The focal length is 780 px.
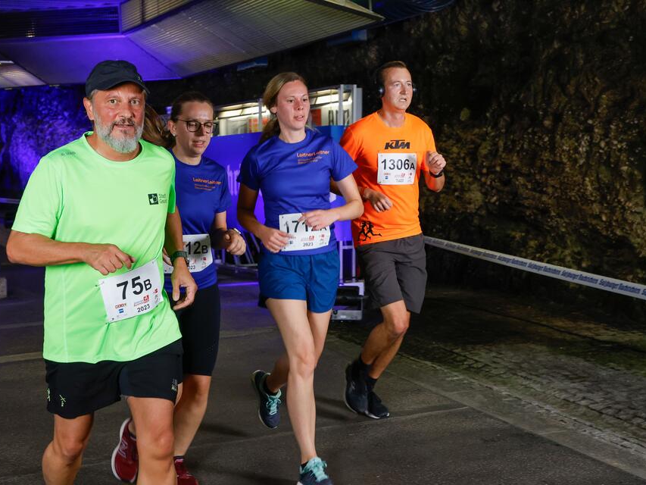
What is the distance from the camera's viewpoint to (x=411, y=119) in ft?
15.7

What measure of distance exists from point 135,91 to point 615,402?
3.60 meters

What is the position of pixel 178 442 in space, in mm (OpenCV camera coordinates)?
(-672, 927, 3640)

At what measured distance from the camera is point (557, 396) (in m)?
4.99

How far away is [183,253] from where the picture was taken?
128 inches

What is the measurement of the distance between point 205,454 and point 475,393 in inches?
74.8

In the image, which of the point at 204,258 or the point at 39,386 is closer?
the point at 204,258

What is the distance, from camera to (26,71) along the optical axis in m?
15.9

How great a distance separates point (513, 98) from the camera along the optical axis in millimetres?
8793

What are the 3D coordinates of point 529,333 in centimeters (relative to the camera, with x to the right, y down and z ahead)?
(179, 78, 682)

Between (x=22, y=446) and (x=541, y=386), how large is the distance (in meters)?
3.23

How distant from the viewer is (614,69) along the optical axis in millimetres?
7557

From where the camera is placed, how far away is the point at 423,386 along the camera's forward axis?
5.24m

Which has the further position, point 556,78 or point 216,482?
point 556,78

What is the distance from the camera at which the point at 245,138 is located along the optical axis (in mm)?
9679

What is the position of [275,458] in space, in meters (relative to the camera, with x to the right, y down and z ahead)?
(-0.24, 1.09, 3.97)

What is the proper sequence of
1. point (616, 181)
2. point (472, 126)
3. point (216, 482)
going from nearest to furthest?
point (216, 482)
point (616, 181)
point (472, 126)

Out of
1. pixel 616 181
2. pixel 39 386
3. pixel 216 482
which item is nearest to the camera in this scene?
pixel 216 482

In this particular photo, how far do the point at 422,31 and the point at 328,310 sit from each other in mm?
7131

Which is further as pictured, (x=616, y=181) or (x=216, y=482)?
(x=616, y=181)

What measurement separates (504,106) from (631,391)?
460 centimetres

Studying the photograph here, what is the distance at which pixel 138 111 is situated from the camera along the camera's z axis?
275cm

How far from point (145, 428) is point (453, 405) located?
101 inches
